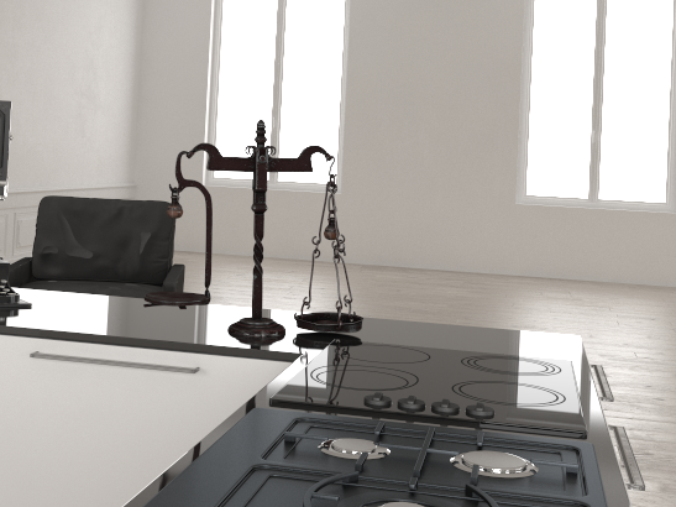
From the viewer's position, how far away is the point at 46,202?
6443 mm

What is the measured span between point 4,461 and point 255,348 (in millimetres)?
622

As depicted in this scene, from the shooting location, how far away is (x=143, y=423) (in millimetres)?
2361

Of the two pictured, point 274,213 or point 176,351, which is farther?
point 274,213

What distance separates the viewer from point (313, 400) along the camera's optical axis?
1.85 meters

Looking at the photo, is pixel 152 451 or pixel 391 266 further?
pixel 391 266

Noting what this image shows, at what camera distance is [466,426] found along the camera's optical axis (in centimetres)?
177

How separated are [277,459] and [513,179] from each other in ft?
37.9

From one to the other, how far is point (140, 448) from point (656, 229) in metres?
11.0

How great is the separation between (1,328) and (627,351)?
6.30 m

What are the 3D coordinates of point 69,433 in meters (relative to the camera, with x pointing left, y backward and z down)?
(0.58, -2.39, 0.39)

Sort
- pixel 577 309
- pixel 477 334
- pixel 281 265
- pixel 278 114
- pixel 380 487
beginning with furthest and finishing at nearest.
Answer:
pixel 278 114, pixel 281 265, pixel 577 309, pixel 477 334, pixel 380 487

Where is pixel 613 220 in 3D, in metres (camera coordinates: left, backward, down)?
(-3.13, -12.66, -0.39)

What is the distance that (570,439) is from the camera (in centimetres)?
172

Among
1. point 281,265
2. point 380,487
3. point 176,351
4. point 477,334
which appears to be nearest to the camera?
point 380,487

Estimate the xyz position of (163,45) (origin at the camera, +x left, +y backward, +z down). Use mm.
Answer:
(2179, -13398, -2595)

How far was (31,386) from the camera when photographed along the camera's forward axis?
94.5 inches

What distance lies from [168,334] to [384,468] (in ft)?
3.34

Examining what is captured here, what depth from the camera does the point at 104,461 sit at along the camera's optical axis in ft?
7.82

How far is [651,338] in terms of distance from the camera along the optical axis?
8727mm

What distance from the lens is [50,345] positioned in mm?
2384

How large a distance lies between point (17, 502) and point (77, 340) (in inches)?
14.7

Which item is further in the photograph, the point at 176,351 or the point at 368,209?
the point at 368,209
